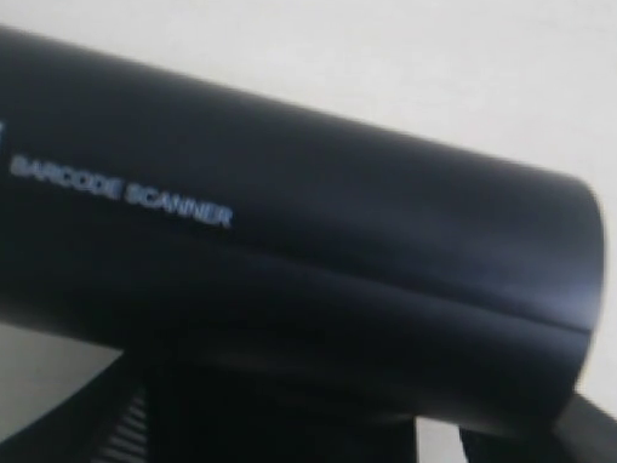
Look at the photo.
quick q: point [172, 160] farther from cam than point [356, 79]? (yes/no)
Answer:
no
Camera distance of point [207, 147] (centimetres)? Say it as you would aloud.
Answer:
seven centimetres
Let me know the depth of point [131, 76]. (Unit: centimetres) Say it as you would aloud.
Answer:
seven centimetres
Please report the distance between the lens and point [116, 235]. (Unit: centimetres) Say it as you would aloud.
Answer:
seven centimetres
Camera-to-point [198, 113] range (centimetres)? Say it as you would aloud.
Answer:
seven centimetres
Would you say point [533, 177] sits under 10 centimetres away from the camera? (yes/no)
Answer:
yes
